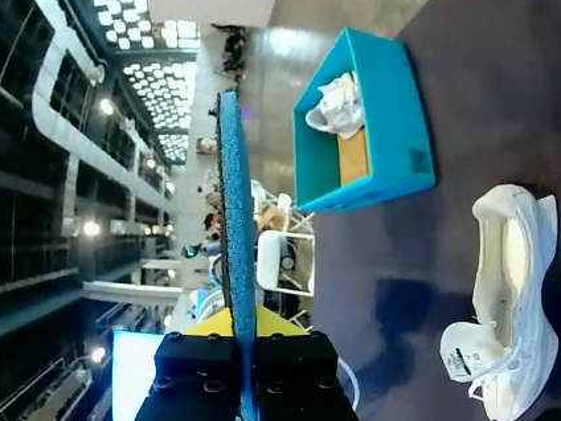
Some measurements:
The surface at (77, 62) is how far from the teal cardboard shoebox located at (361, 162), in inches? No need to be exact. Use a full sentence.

The distance from the teal cardboard shoebox located at (361, 162) to the surface at (77, 62) is 263 inches.

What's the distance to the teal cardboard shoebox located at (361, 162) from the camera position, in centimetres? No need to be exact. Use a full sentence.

The teal cardboard shoebox located at (361, 162) appears at a camera distance of 67 centimetres.

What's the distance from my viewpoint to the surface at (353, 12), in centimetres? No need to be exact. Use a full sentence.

In camera coordinates, the surface at (353, 12) has a depth of 198 centimetres.

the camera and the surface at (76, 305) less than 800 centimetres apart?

yes

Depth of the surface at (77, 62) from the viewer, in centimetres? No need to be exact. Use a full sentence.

The distance between the lens and the surface at (77, 62) is 431 centimetres.

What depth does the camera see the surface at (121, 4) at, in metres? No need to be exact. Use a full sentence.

From the viewpoint of this photo, the surface at (121, 4) is 4.34 metres away.

